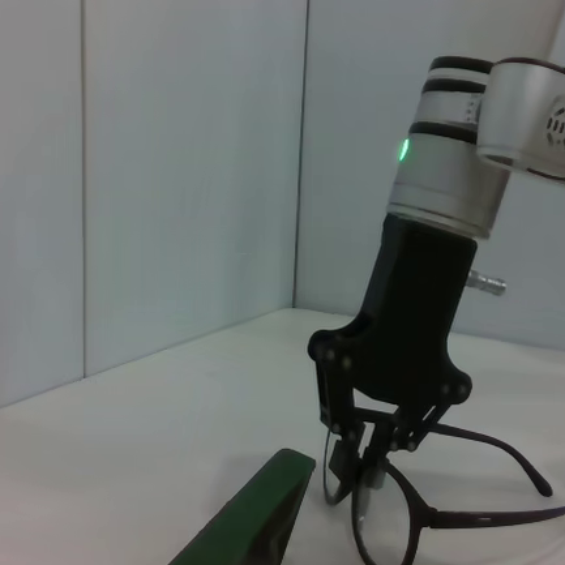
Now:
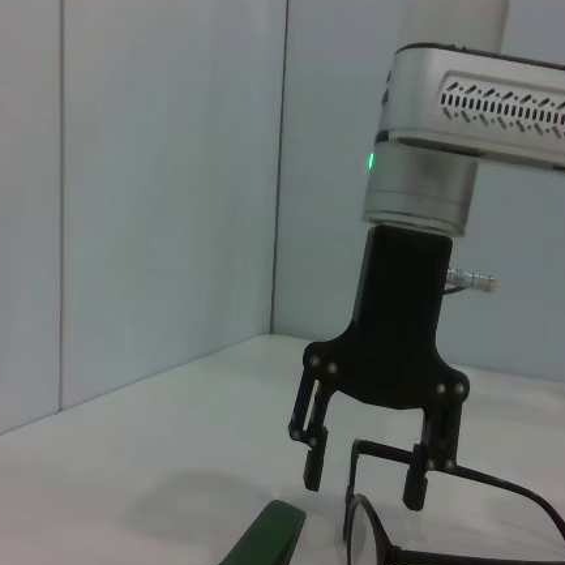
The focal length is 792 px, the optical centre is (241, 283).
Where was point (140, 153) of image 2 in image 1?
[161, 126]
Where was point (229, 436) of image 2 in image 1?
[248, 402]
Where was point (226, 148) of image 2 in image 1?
[248, 122]
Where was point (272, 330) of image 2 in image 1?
[294, 304]
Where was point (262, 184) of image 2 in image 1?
[285, 159]
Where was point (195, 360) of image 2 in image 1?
[217, 332]
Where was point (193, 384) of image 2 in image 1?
[215, 354]
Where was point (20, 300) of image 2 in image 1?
[44, 268]
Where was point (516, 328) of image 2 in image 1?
[538, 300]
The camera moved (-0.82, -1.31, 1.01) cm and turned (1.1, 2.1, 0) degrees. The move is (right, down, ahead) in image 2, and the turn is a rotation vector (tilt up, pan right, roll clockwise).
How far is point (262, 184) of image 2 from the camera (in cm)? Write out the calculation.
In image 1: (285, 159)
Lens distortion: small
Without the rotation = (285, 159) rotated by (-1.1, -2.1, 0) degrees = (256, 175)
Disparity in y = 175 − 184 = -9 px, too small to triangulate
Depth ≈ 95.5 cm
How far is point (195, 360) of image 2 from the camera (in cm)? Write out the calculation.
In image 1: (217, 332)
Lens distortion: small
Without the rotation = (217, 332) rotated by (-1.1, -2.1, 0) degrees = (188, 347)
Disparity in y = 347 − 360 = -13 px
Pixels from centre = 347 − 283 = 64 px
Depth = (focal length × move down − pixels from centre × move ahead) ÷ disparity = (792 × (-1.31) − 64 × 1.01) ÷ (-13) = (-1037.52 − 64.64) ÷ (-13) = -1102.16 ÷ (-13) = 84.8 cm
